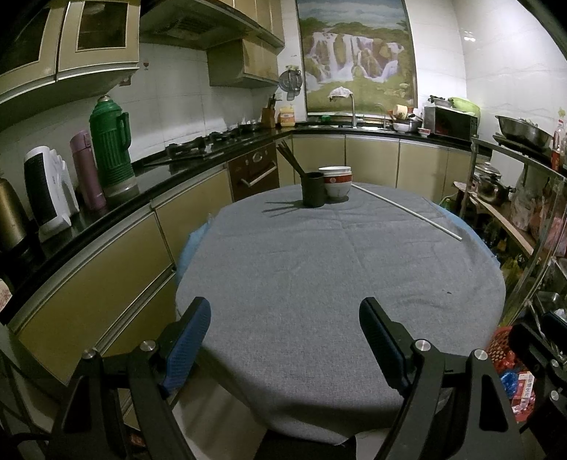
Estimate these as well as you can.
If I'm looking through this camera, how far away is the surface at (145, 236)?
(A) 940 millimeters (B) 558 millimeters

B

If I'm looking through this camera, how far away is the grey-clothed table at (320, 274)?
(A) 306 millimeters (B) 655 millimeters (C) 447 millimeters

C

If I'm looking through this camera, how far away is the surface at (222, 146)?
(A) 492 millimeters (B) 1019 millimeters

B

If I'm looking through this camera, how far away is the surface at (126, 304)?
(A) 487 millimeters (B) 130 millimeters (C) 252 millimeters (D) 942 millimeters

A

